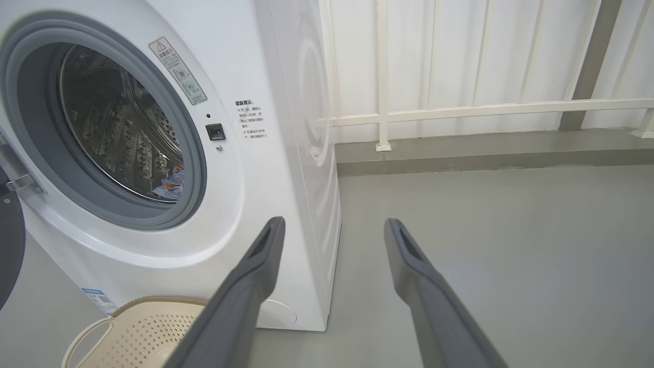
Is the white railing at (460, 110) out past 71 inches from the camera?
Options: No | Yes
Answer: No
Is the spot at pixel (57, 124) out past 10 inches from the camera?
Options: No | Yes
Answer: Yes
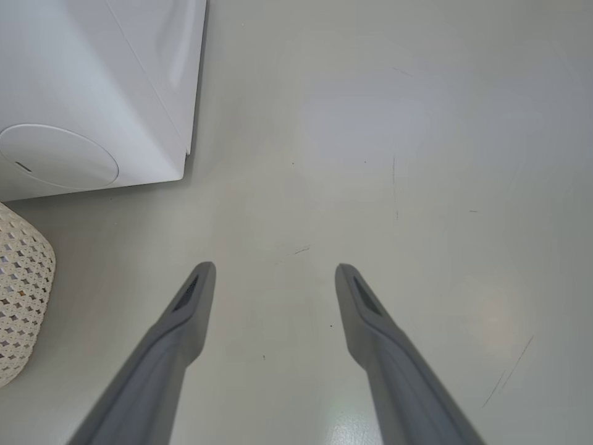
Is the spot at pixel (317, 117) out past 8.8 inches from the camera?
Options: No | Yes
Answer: Yes
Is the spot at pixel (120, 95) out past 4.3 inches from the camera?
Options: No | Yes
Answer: Yes
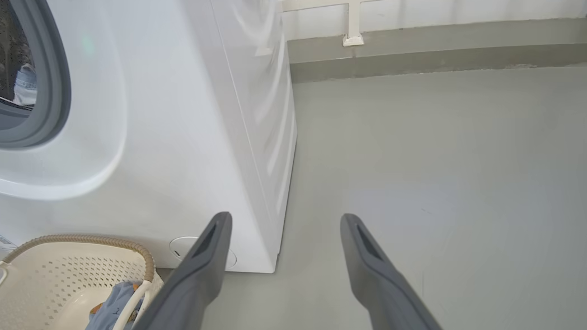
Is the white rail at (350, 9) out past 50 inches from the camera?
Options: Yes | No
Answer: No
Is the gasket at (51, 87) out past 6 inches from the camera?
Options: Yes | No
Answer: Yes
